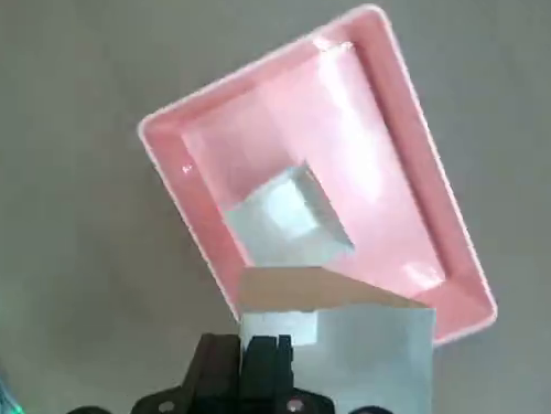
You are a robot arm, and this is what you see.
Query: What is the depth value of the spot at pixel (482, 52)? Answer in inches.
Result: 18.3
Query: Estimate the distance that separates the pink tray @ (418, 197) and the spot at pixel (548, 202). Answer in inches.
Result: 6.0
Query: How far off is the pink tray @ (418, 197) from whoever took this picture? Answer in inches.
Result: 19.3
